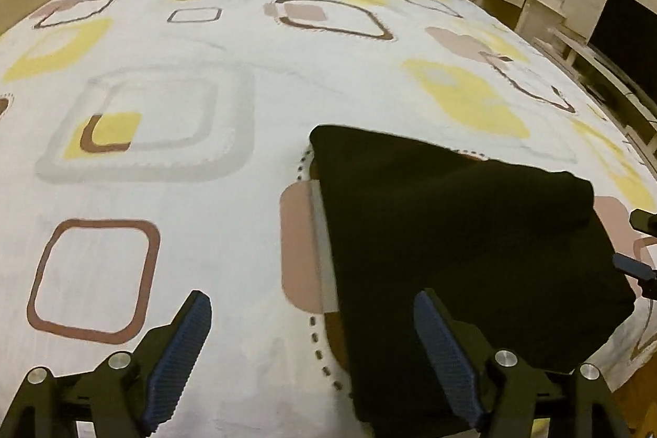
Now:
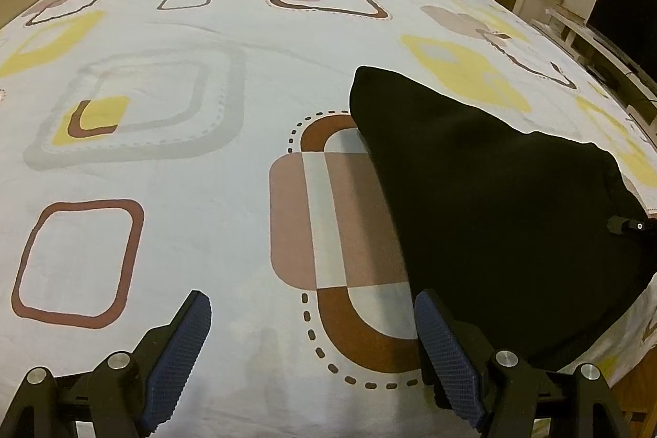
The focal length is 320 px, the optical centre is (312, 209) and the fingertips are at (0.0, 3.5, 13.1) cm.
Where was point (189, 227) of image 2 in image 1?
[203, 250]
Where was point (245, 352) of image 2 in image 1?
[255, 368]
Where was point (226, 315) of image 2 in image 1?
[239, 333]
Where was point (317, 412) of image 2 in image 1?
[321, 424]
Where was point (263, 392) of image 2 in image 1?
[272, 405]
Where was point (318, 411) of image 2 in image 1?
[322, 423]
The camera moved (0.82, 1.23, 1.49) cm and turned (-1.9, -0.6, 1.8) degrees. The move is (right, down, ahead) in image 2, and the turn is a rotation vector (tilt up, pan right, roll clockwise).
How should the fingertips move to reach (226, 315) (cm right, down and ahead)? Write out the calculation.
In image 1: (239, 333)
Lens distortion: small
With the camera's turn undone = (239, 333) rotated by (1.9, 0.6, -1.8) degrees = (247, 323)
Shift in x = 247 - 226 = 21 px
Pixels from centre = 247 - 312 = -65 px
Depth = (focal length × move right - pixels from centre × move ahead) / shift = (320 × 0.82 - (-65) × 1.49) / 21 = (262.4 - (-96.85)) / 21 = 359.25 / 21 = 17.1 cm
Right of the camera ≈ -4.9 cm
Down from the camera ≈ 6.0 cm
Offset = (right, down, depth) - fingertips = (-4.9, 6.0, 17.1) - (0.0, 3.5, 13.1) = (-4.9, 2.5, 4.0) cm
Is that point where the fingertips would close? no
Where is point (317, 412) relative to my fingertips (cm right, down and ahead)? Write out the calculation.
In image 1: (321, 424)
Lens distortion: too large to triangulate
Depth by eye ≈ 14.3 cm
Right of the camera ≈ 0.2 cm
Down from the camera ≈ 10.6 cm
Offset = (right, down, depth) - fingertips = (0.2, 10.6, 14.3) - (0.0, 3.5, 13.1) = (0.2, 7.1, 1.2) cm
Is that point where the fingertips would close? no
